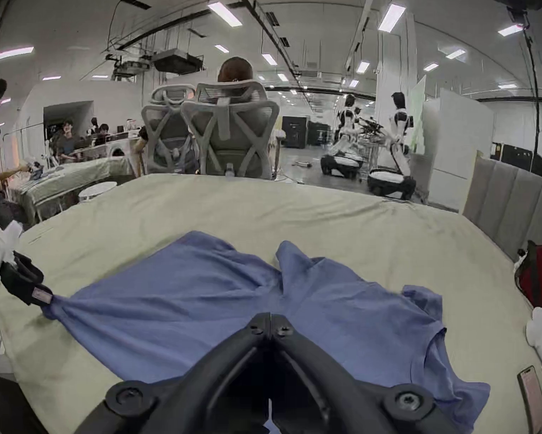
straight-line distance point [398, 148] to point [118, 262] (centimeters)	310
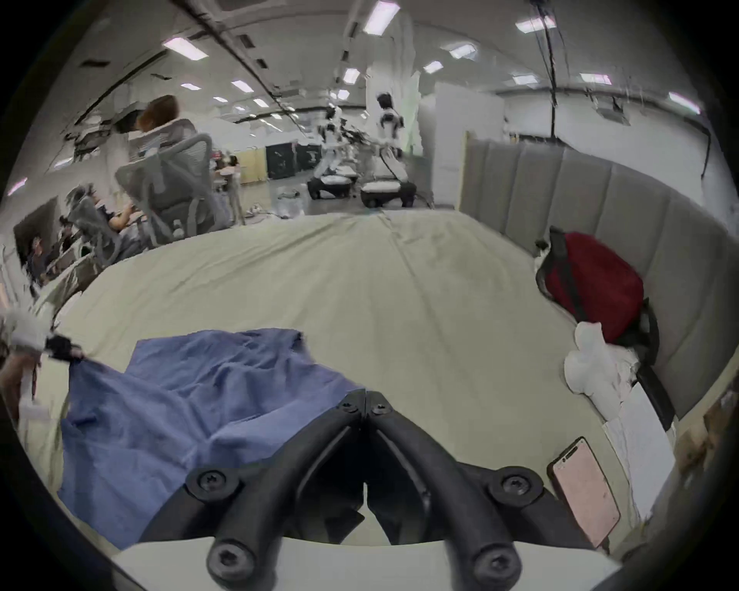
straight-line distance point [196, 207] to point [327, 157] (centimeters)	281
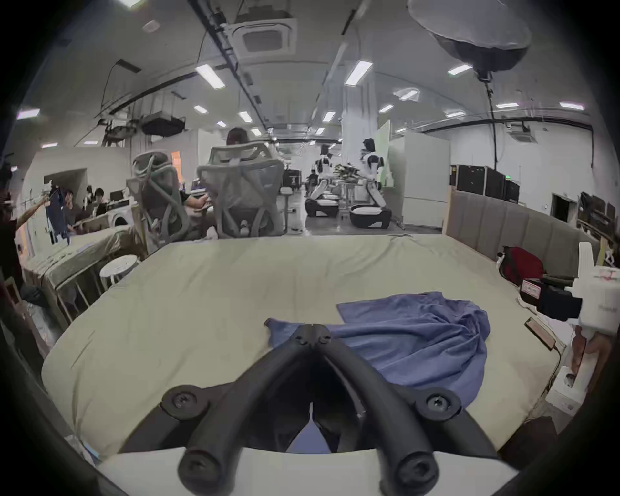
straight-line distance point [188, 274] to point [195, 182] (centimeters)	169
